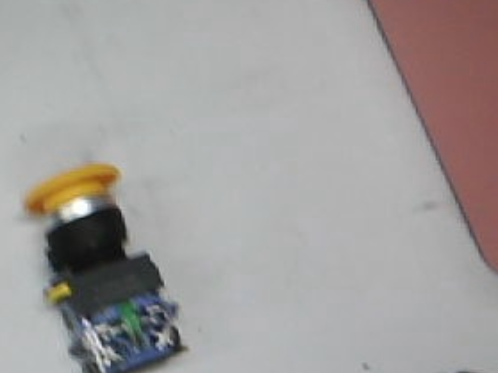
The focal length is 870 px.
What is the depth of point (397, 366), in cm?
34.9
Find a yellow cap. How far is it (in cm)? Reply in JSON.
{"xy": [93, 179], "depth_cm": 31.8}
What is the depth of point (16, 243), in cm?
33.2
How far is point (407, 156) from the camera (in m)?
0.39
